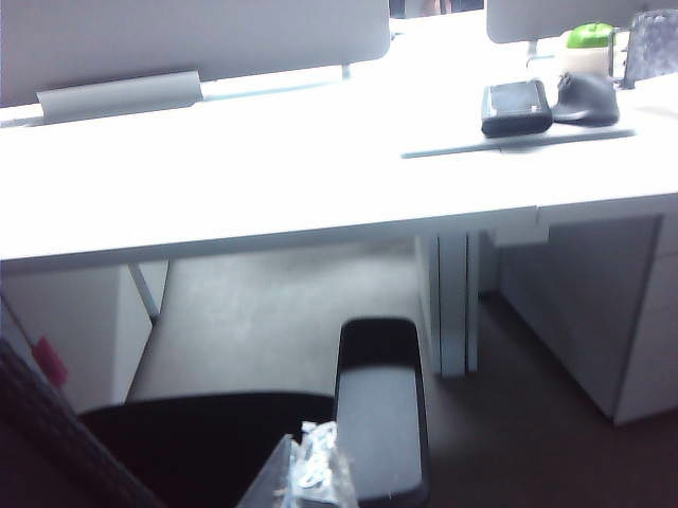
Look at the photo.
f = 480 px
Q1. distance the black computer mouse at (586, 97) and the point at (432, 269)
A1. 60.2 cm

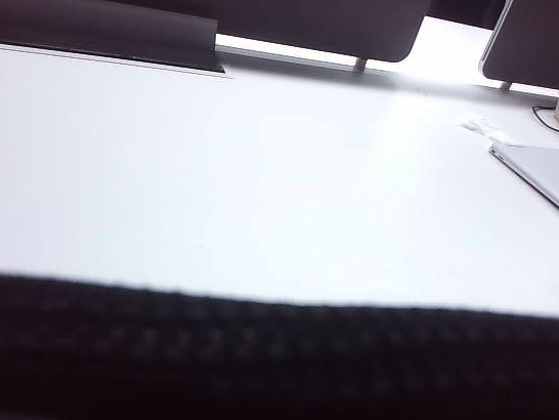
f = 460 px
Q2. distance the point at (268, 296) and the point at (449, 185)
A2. 35.9 cm

